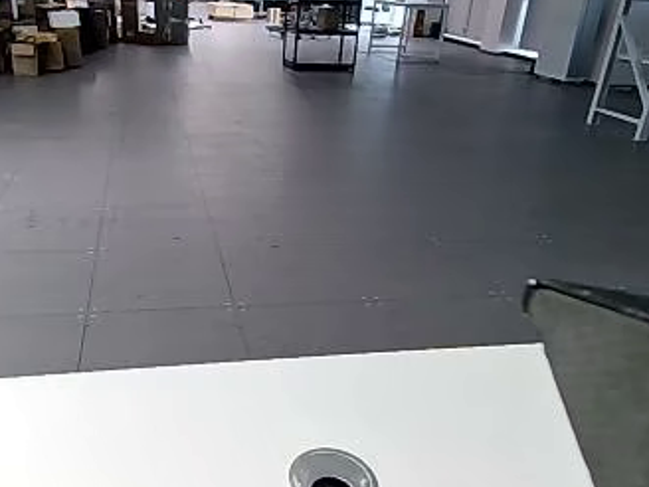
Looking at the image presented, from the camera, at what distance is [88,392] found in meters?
0.477

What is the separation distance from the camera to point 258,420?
464 mm

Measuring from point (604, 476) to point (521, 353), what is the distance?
54.8 centimetres

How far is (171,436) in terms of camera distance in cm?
43.7

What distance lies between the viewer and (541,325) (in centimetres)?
9.4

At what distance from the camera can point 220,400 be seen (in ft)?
1.581

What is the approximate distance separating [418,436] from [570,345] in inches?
15.92

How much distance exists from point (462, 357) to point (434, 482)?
0.589 feet

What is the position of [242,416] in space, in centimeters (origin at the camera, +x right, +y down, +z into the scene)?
(-6.6, 13.8, 46.5)

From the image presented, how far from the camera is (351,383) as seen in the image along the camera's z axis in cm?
52.3

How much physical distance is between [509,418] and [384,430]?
0.354 feet

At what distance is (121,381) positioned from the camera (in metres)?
0.496

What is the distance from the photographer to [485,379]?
0.549 meters

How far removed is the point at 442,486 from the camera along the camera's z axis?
416mm

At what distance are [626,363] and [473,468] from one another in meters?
0.399

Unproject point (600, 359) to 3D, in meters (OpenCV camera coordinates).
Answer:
(0.036, 0.015, 0.080)

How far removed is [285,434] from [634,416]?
0.406 m

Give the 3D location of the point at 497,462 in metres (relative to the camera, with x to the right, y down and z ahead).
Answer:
(0.129, 0.164, 0.446)
